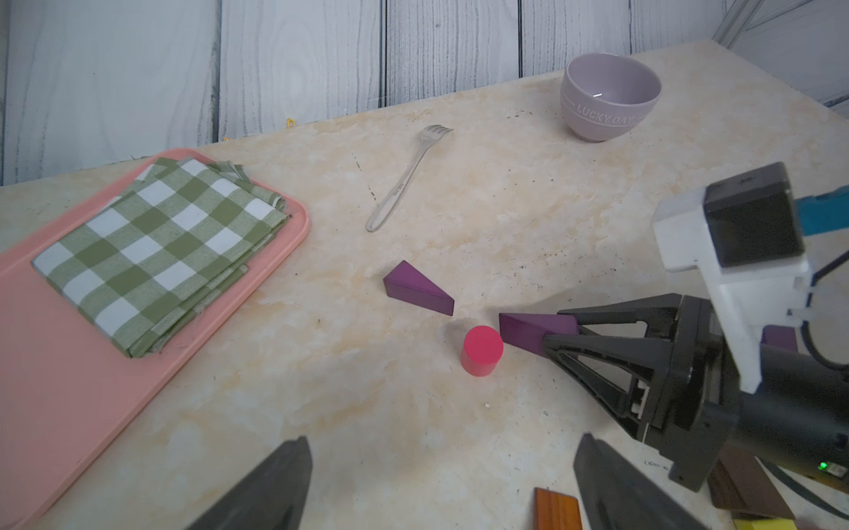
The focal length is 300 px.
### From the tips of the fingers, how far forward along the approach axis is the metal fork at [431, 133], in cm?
34.6 cm

